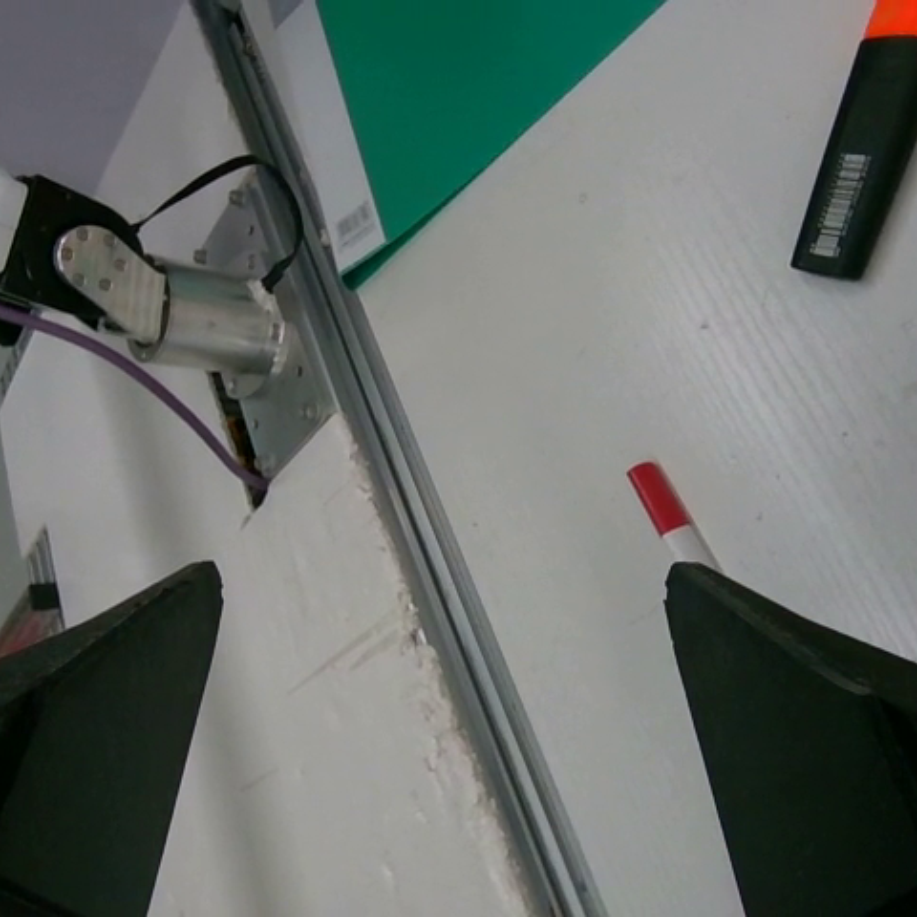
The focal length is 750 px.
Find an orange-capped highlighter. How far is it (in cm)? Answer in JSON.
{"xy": [874, 144], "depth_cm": 23.5}
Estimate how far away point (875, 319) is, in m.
0.246
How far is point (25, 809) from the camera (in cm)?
8.1
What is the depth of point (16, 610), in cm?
81.2
